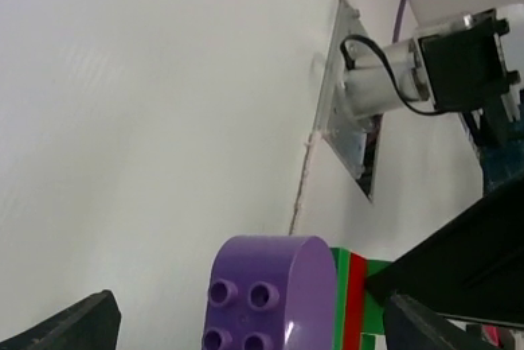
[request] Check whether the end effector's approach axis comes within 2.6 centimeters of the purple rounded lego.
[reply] Yes
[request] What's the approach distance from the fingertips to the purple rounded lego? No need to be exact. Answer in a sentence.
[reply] Along where the gripper points, the separation between its tips and the purple rounded lego is 1 centimeter.
